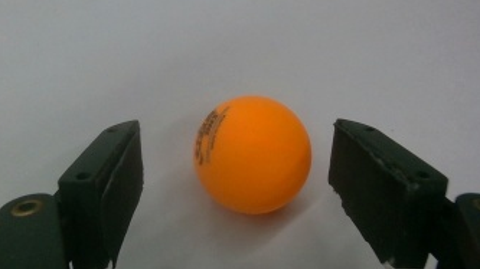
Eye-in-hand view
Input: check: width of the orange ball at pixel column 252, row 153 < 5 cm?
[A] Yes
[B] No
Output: [A]
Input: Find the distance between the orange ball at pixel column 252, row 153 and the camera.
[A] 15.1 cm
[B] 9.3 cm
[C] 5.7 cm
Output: [B]
